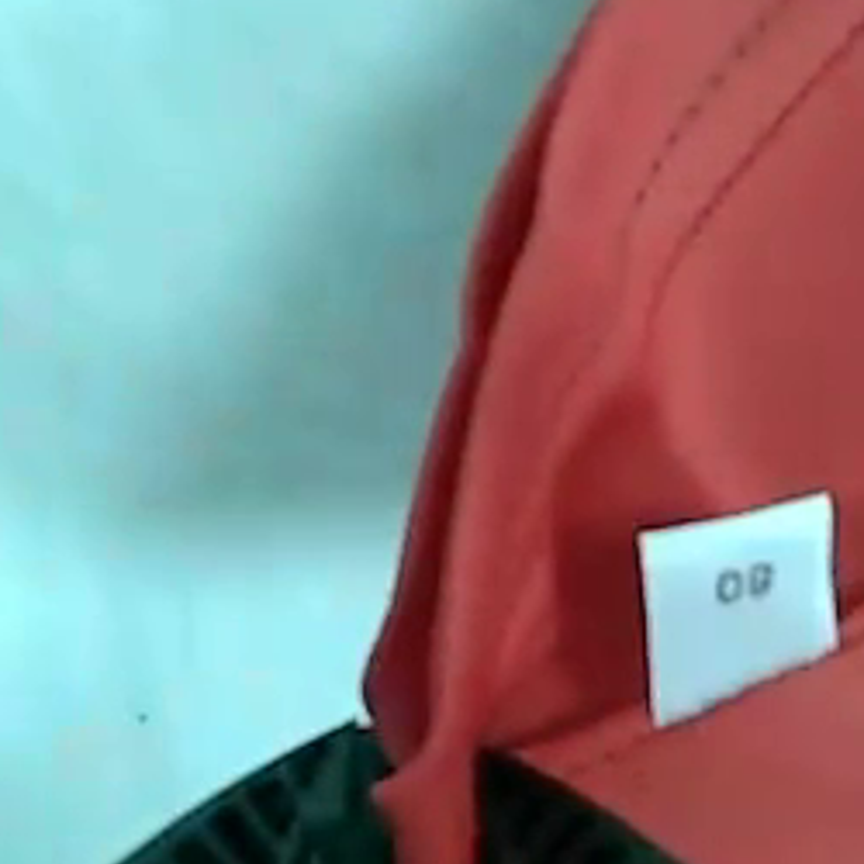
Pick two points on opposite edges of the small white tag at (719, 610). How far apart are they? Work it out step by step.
Real size ≈ 2.0 cm
Endpoints: (647, 616), (834, 603)
Apparent size = sqrt((834 - 647)^2 + (616 - 603)^2) = 187 px
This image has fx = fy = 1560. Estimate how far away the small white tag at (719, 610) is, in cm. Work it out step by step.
Distance from the camera = focal length * real size / apparent size = 1560 * 2.0 / 187 = 16.7 cm
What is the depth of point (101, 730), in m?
0.18
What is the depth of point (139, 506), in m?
0.17
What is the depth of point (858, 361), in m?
0.15
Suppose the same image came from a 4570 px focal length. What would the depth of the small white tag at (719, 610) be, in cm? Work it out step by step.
Distance from the camera = focal length * real size / apparent size = 4570 * 2.0 / 187 = 48.9 cm
